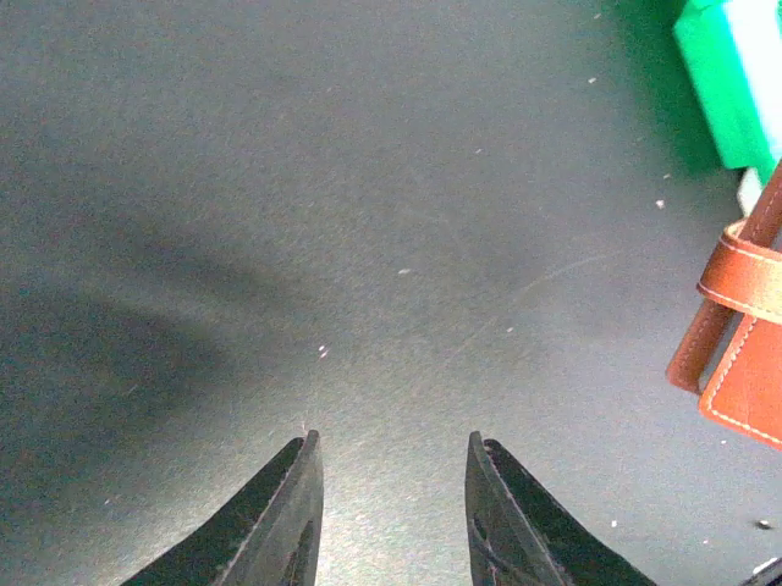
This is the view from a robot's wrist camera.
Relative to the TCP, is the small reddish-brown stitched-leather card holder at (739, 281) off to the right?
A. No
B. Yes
B
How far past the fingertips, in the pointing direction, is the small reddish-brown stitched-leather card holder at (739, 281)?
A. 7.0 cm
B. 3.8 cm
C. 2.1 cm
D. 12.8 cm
A
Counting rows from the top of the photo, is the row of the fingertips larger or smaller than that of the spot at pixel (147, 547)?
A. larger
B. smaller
B
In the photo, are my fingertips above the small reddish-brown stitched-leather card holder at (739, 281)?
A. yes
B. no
B
